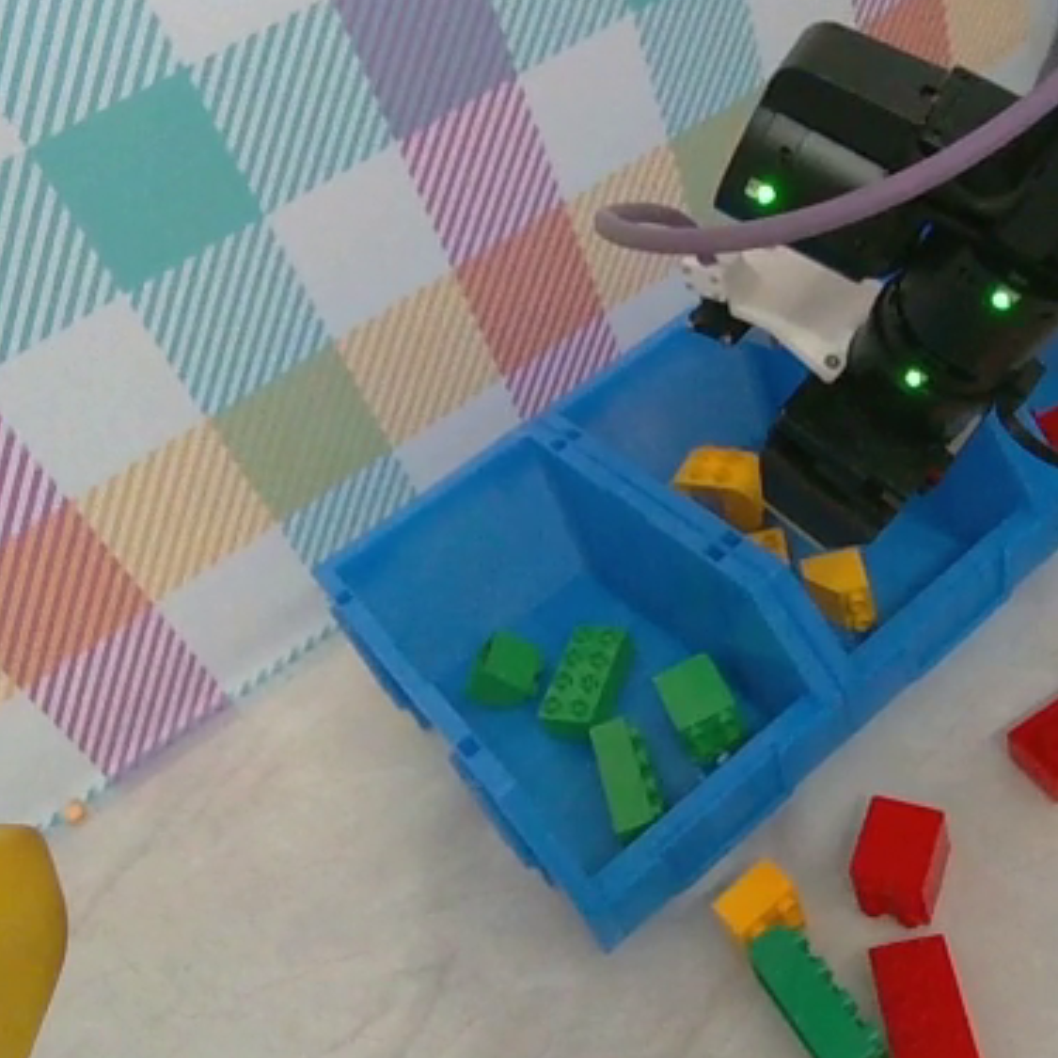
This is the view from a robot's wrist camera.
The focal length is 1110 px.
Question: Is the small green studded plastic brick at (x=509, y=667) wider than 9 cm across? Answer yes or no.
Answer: no

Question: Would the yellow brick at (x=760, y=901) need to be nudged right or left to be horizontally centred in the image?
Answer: left

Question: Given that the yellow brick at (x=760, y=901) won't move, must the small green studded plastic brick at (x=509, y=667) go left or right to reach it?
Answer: right

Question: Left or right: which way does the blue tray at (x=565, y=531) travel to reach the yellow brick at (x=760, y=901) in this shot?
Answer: right

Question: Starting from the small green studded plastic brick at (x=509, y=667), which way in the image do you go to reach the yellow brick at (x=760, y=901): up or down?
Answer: down

